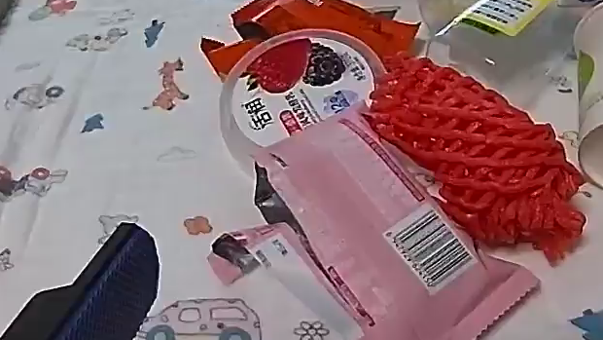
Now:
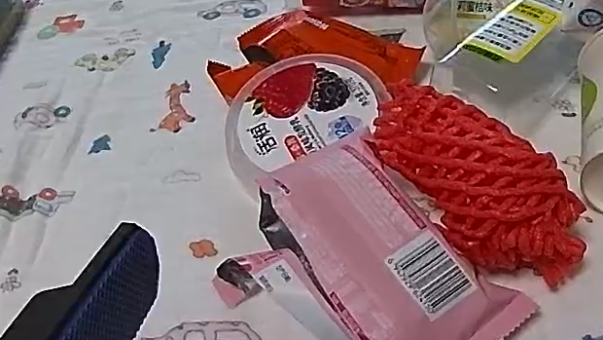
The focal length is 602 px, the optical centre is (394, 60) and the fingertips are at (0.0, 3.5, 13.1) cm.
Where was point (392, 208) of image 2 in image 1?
[391, 182]
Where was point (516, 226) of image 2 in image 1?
[516, 198]
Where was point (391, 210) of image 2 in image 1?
[390, 184]
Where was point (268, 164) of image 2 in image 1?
[264, 139]
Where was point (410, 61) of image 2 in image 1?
[406, 37]
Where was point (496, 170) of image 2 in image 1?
[495, 140]
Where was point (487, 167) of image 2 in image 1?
[487, 138]
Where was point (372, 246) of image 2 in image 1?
[370, 220]
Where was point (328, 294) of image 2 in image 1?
[326, 269]
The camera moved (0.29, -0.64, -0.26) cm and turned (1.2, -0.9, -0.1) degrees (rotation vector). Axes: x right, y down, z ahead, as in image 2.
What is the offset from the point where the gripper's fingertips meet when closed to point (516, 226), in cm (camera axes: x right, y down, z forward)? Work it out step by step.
Match in image 1: (516, 198)
Lens distortion: too large to triangulate
Depth by eye ~ 22.5 cm
Right of the camera ~ 4.8 cm
Down from the camera ~ 6.5 cm
From the fingertips = (right, down, depth) - fingertips = (4.8, 6.5, 22.5) - (0.0, 3.5, 13.1) = (4.8, 3.0, 9.4) cm
Between the fingers? no
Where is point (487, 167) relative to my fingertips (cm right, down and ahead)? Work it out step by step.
Match in image 1: (487, 138)
Lens distortion: small
Without the rotation = (487, 138) rotated by (-1.2, 0.9, 0.1) degrees = (497, 151)
Disparity in y = 151 - 167 = -16 px
Pixels from centre = 151 - 60 = 91 px
Depth = (focal length * move down - pixels from centre * move ahead) / disparity = (602 * (-0.64) - 91 * (-0.26)) / (-16) = (-385.28 - (-23.66)) / (-16) = -361.62 / (-16) = 22.6 cm
Right of the camera = (x - centre x) * depth / focal length = (487 - 394) * 22.6 / 602 = 3.5 cm
Down from the camera = (y - centre y) * depth / focal length = (167 - 60) * 22.6 / 602 = 4.0 cm
From the fingertips = (right, down, depth) - fingertips = (3.5, 4.0, 22.6) - (0.0, 3.5, 13.1) = (3.5, 0.5, 9.5) cm
Between the fingers? no
